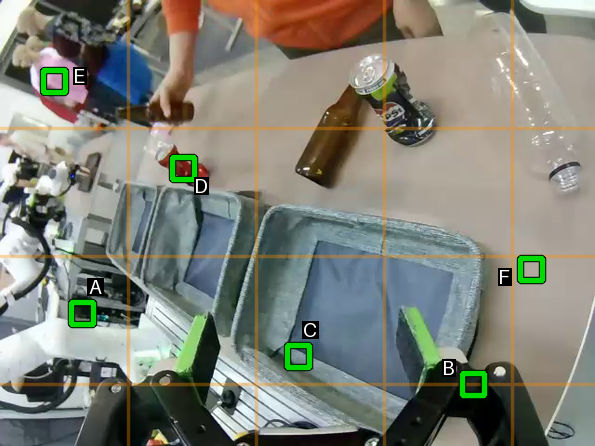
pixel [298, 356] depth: 455 millimeters
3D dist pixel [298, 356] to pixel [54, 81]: 2836 millimeters
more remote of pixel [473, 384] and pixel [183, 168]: pixel [183, 168]
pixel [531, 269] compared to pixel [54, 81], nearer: pixel [531, 269]
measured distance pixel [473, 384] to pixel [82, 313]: 2747 millimeters
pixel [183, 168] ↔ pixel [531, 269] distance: 656 millimeters
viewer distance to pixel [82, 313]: 2155 millimeters
